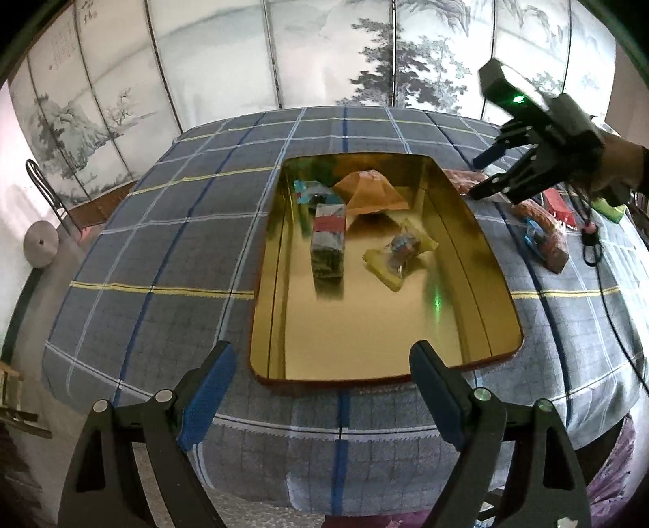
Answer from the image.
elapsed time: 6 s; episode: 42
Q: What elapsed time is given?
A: 6 seconds
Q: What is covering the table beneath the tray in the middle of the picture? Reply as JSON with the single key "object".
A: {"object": "plaid tablecloth"}
Q: Say the depth of the point located at (x=328, y=247).
A: 19.0 cm
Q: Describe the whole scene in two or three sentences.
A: A shiny gold tray holding a few small wrapped items sits on a table covered with a blue-grey plaid cloth, with more packets lying to its right. Dark gripper jaws with blue pads reach in from the bottom, and a hand at the right holds another dark device with a green light and a cable. Behind the table stand panels painted with trees and misty landscapes.
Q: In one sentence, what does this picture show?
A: A robotic gripper faces a gold tray of small wrapped items on a plaid-covered table, while a hand holds another device at the right.
